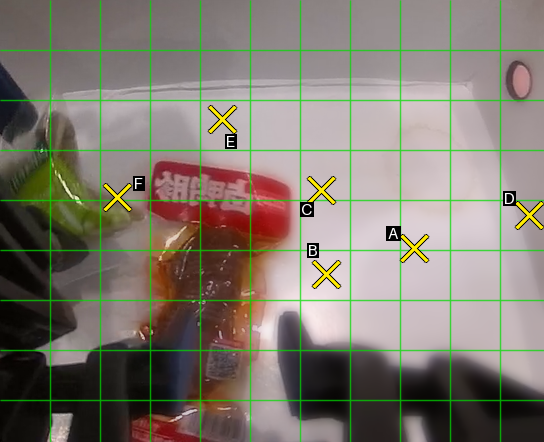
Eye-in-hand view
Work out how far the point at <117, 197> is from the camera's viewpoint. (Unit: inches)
That's 8.8 inches.
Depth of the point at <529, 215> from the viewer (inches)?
Depth: 10.3 inches.
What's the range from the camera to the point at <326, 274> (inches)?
It's 9.8 inches away.
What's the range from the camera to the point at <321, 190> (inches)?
Roughly 10.5 inches from the viewpoint.
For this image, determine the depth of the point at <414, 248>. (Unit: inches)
About 10.3 inches from the camera.
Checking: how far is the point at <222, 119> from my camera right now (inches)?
10.8 inches or so.
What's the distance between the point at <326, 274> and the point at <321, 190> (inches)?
About 1.8 inches.
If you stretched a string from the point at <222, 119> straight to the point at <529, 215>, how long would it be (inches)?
Straight line: 7.4 inches.
